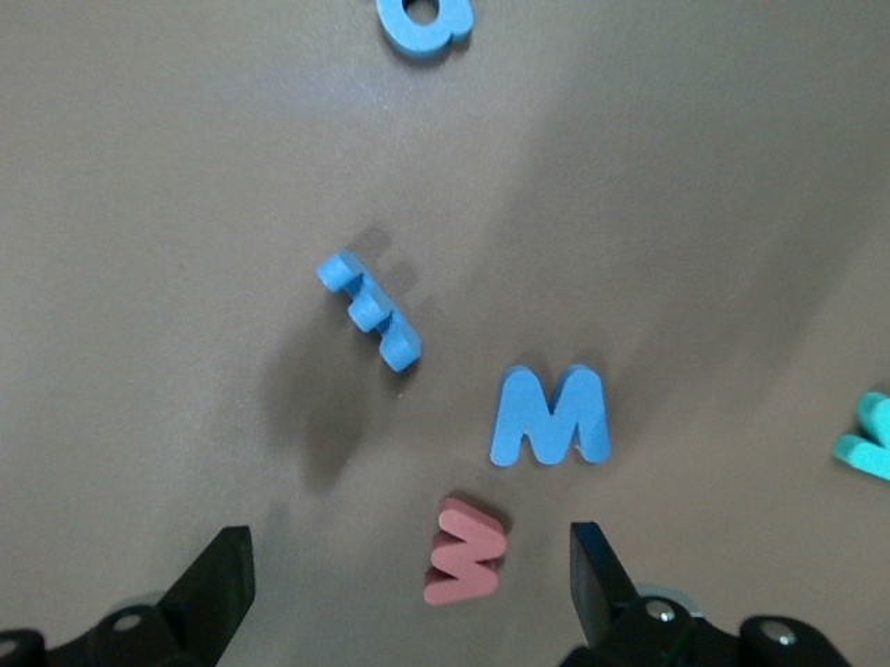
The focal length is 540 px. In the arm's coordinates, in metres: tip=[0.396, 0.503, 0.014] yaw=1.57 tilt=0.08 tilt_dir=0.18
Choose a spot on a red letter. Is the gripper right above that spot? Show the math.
Red letter: at (466, 552)
Spot straight below the gripper: (414, 503)
Gap right in the picture ≈ 0.017 m
Gap up in the picture ≈ -0.014 m
Picture right, in the arm's axes = (cos(yaw), sin(yaw)) = (cos(1.57), sin(1.57)) = (0.001, 1.000)
Picture up, in the arm's axes = (-sin(yaw), cos(yaw)) = (-1.000, 0.001)
Move = gap right * picture right + gap up * picture up = 0.017 * (0.001, 1.000) + (-0.014) * (-1.000, 0.001) = (0.014, 0.017) m
Goal = tip + move = (0.396, 0.503) + (0.014, 0.017) = (0.410, 0.520) m
Length of the move = sqrt(0.014^2 + 0.017^2) = 0.022 m
Lined up (within 0.02 m)? 0.022 >= 0.02, so no
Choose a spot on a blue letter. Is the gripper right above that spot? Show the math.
Blue letter: at (369, 310)
Spot straight below the gripper: (414, 503)
Gap right in the picture ≈ -0.010 m
Gap up in the picture ≈ 0.070 m
Picture right, in the arm's axes = (cos(yaw), sin(yaw)) = (cos(1.57), sin(1.57)) = (0.001, 1.000)
Picture up, in the arm's axes = (-sin(yaw), cos(yaw)) = (-1.000, 0.001)
Move = gap right * picture right + gap up * picture up = -0.010 * (0.001, 1.000) + 0.070 * (-1.000, 0.001) = (-0.070, -0.010) m
Goal = tip + move = (0.396, 0.503) + (-0.070, -0.010) = (0.326, 0.493) m
Length of the move = sqrt((-0.070)^2 + (-0.010)^2) = 0.071 m
Lined up (within 0.02 m)? 0.071 >= 0.02, so no
